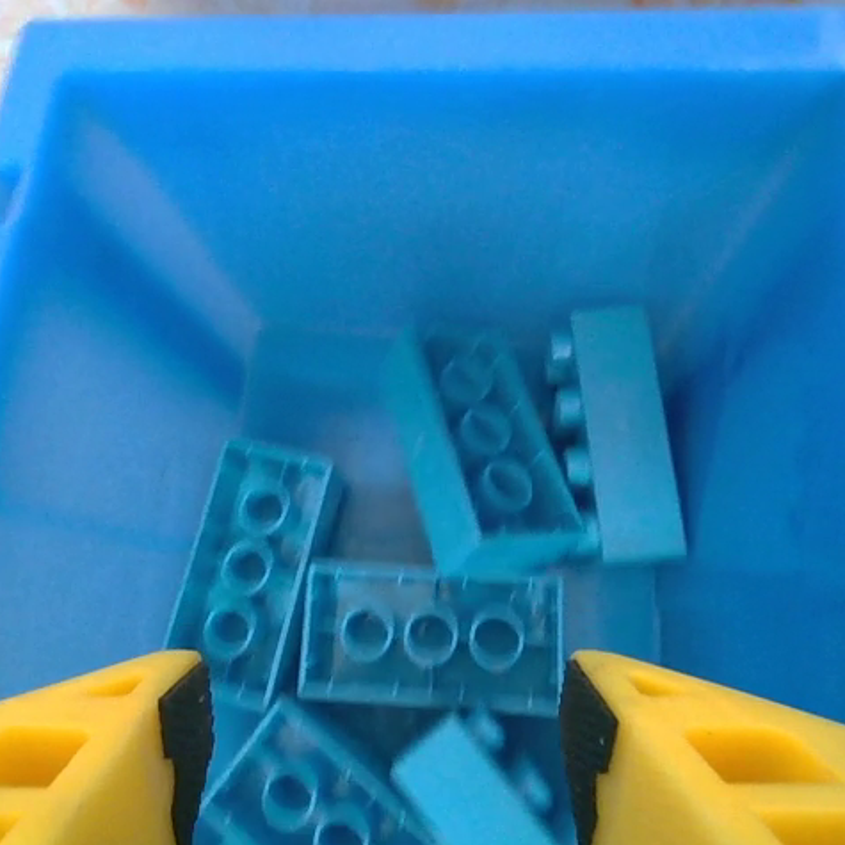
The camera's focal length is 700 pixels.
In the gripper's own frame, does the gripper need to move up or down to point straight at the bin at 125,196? up
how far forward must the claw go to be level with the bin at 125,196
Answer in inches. 3.1 inches
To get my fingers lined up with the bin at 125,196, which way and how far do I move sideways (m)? 0.053 metres to the left
